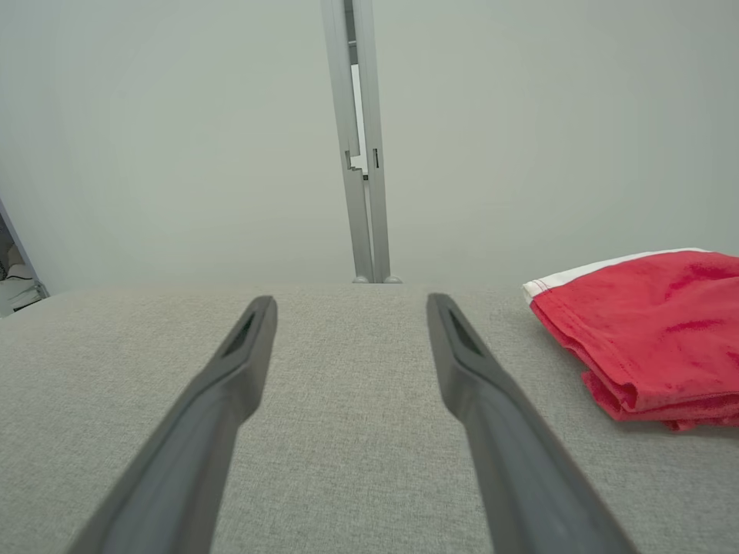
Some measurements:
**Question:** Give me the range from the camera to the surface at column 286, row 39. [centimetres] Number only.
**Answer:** 65.1

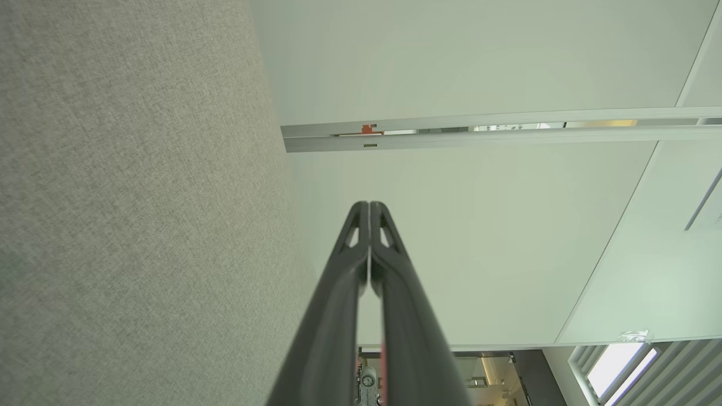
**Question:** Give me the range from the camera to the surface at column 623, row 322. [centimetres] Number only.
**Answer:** 107.5

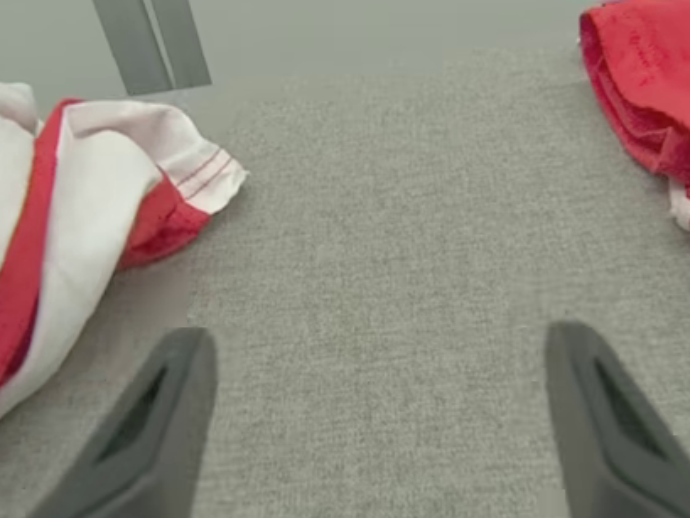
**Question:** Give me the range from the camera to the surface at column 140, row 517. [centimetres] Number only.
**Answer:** 8.2

